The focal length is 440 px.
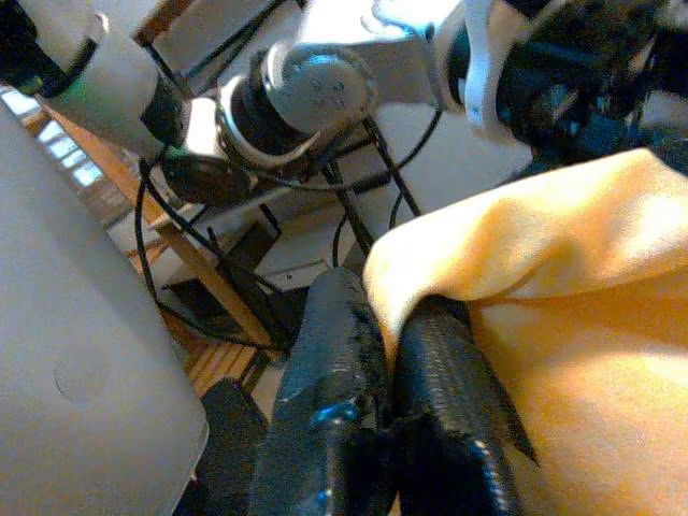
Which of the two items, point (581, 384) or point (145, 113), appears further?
point (145, 113)

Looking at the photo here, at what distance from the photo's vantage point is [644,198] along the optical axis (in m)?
0.074

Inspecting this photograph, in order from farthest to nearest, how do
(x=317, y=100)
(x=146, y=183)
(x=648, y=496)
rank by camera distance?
(x=146, y=183), (x=317, y=100), (x=648, y=496)

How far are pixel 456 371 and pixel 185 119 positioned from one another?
30.3 centimetres

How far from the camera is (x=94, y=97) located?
0.269 meters

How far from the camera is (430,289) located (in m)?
0.073

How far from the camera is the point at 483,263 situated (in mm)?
76

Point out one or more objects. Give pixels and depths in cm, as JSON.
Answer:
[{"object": "yellow fabric", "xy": [538, 280], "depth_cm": 8.0}]

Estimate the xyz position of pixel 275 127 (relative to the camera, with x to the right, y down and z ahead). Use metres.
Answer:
(-0.046, -0.089, 0.303)

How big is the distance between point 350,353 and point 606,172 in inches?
2.11

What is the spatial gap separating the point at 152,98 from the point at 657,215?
29.9 cm

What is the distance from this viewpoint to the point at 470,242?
0.075 m

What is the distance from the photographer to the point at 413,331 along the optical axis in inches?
2.77

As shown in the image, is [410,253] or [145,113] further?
[145,113]

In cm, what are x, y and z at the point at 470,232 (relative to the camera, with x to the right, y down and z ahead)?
(2.2, -0.4, 7.5)

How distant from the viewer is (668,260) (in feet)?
0.238

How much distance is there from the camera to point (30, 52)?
24.1 centimetres

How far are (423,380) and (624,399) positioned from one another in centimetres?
3.9
